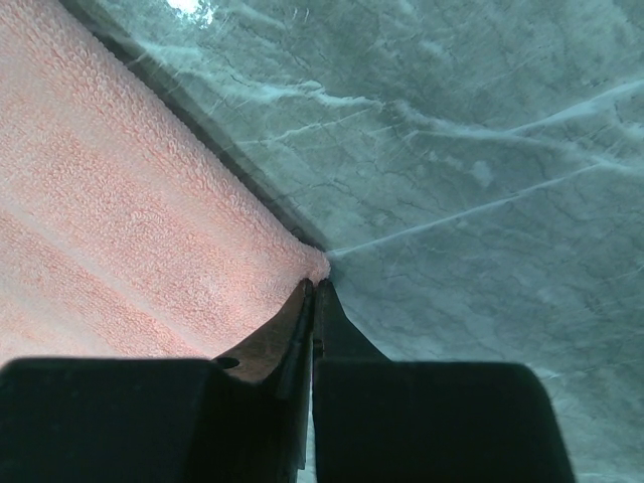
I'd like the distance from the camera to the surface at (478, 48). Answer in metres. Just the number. 0.097
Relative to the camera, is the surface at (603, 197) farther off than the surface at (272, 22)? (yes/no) yes
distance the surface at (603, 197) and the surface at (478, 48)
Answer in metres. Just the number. 0.061
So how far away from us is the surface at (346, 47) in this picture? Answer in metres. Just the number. 0.100
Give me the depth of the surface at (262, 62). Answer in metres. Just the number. 0.104
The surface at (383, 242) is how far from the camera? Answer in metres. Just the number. 0.136
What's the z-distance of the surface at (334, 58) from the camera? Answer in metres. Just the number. 0.102
